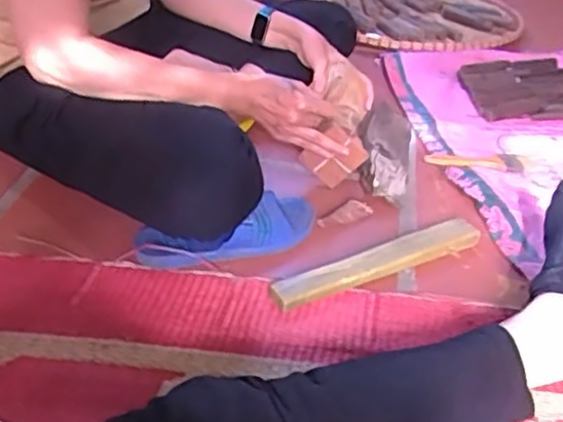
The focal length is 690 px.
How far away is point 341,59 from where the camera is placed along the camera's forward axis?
1.023m

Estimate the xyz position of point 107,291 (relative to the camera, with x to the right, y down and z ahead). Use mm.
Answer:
(-186, 86, 751)

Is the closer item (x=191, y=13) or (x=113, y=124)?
(x=113, y=124)

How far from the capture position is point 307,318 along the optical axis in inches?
28.64

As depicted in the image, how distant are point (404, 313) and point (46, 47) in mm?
500

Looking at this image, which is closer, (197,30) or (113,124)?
(113,124)

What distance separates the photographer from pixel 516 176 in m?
0.982

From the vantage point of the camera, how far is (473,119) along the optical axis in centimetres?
112.9

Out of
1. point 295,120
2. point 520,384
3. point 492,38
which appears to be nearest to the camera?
point 520,384

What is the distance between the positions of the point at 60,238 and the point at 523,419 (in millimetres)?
541

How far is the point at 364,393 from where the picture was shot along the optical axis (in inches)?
21.23

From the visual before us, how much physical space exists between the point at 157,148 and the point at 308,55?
1.056ft

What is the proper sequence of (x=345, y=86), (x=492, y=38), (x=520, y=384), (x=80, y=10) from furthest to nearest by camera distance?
(x=492, y=38) → (x=345, y=86) → (x=80, y=10) → (x=520, y=384)

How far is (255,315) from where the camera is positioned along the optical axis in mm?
730

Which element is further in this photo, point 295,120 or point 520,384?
point 295,120

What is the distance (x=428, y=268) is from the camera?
81.5 cm

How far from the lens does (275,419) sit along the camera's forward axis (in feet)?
1.609

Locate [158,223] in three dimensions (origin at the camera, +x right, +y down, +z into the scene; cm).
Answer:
(-14.0, 1.4, 79.8)

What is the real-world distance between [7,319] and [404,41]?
2.964ft

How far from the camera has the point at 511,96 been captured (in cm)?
117.3

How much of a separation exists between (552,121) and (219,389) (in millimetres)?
845

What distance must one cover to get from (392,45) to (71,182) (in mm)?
714

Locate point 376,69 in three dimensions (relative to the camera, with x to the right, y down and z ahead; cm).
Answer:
(17.8, -26.4, 127.6)
